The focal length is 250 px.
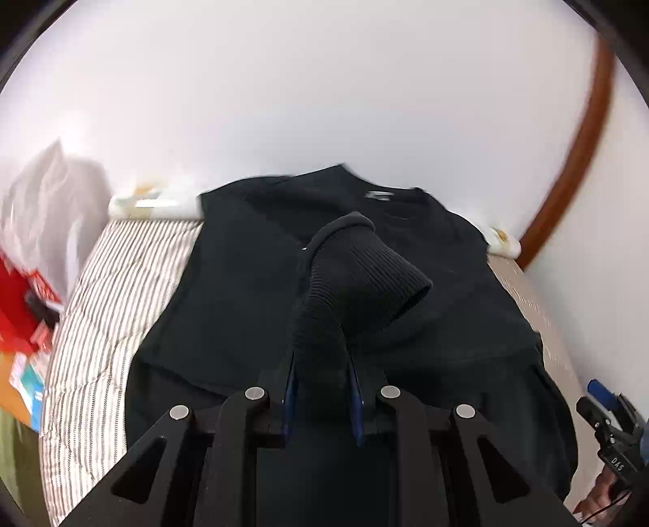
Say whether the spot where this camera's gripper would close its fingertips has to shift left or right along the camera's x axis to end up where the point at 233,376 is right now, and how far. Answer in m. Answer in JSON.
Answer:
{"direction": "left", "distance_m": 0.066}

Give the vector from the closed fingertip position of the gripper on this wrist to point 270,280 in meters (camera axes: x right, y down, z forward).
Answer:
(-0.052, -0.035, 0.129)

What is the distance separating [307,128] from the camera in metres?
0.30

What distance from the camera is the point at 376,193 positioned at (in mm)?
371

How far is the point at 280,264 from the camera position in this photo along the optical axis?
0.906 feet

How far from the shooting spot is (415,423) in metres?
0.06

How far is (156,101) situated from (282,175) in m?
0.22

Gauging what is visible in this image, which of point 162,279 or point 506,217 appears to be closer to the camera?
point 162,279

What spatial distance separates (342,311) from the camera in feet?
0.33

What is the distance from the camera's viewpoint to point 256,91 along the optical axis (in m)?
0.25

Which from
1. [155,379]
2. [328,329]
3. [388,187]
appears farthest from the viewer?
[388,187]

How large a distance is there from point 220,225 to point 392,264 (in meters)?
0.22

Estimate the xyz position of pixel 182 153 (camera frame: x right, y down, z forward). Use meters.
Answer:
(-0.200, -0.185, 0.287)

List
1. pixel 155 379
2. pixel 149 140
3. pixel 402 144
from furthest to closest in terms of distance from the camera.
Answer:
pixel 402 144 > pixel 149 140 > pixel 155 379

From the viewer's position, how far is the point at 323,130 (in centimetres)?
30.9

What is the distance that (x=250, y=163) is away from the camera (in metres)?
0.33

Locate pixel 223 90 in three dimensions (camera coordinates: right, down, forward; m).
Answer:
(-0.127, -0.250, 0.238)

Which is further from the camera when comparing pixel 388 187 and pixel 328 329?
pixel 388 187

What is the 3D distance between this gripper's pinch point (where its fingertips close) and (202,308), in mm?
125

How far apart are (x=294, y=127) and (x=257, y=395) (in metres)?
0.34

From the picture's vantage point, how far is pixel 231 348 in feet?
0.63

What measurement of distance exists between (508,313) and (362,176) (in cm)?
32.8

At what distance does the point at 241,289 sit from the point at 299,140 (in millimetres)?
228

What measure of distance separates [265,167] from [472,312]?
368mm

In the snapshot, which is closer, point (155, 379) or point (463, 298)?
point (155, 379)

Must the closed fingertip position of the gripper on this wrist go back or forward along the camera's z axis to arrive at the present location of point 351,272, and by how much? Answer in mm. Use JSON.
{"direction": "back", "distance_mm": 28}

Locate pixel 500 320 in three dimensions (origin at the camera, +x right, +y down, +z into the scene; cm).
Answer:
(27.0, 6.0, 30.0)
